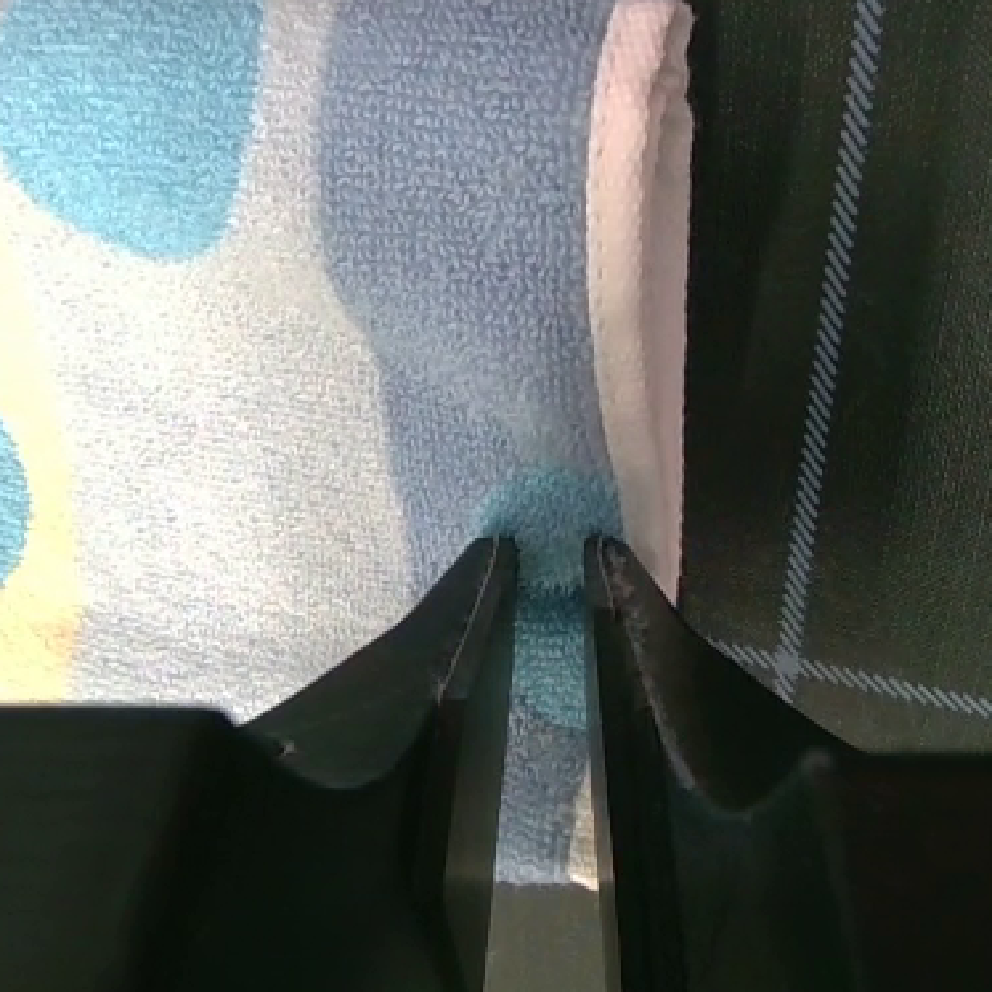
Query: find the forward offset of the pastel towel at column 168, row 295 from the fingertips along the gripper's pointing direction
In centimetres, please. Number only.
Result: 3.0
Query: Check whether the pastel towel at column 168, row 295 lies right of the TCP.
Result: No
